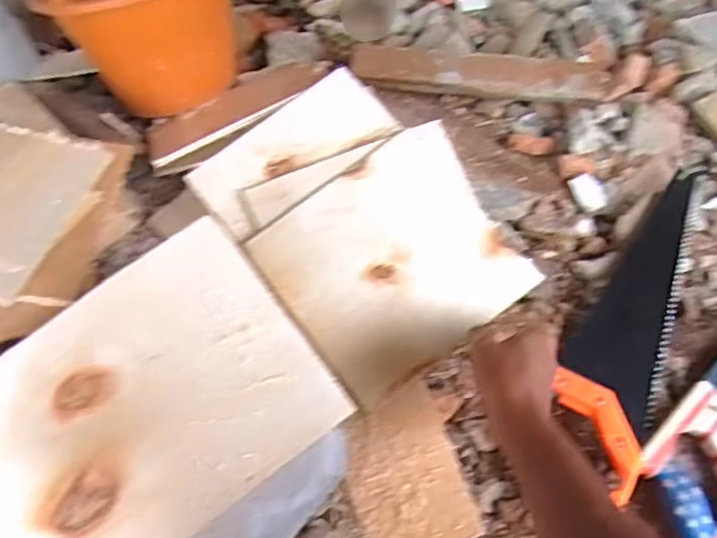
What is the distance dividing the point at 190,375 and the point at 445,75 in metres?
0.553

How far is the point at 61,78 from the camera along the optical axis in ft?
3.029

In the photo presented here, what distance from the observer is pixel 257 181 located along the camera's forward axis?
0.722 m

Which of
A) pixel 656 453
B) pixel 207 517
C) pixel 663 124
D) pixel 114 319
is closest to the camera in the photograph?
pixel 207 517

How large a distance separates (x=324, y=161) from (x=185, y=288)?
0.240m

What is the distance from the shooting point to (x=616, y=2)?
1.021m

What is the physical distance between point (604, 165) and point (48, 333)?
0.663m

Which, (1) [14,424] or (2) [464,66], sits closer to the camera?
(1) [14,424]

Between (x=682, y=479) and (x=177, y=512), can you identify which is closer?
(x=177, y=512)

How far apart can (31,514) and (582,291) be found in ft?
1.906

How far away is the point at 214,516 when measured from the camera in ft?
1.639

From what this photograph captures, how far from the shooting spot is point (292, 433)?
0.517 m

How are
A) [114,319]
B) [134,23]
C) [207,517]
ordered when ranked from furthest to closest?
[134,23] → [114,319] → [207,517]

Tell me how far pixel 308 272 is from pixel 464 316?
0.165 meters

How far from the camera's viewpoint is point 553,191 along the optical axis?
81.5cm

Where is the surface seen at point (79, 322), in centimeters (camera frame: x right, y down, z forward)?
(-23.5, 4.5, 55.5)

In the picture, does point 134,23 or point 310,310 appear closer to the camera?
point 310,310

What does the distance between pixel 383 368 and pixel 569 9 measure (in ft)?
2.227

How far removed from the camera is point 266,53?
961 mm

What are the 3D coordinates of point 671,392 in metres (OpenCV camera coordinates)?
(0.312, 0.123, 0.659)

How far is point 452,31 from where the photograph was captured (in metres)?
0.970

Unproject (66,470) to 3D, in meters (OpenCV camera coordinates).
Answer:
(-0.231, 0.160, 0.523)

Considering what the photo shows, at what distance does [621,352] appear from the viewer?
0.688m
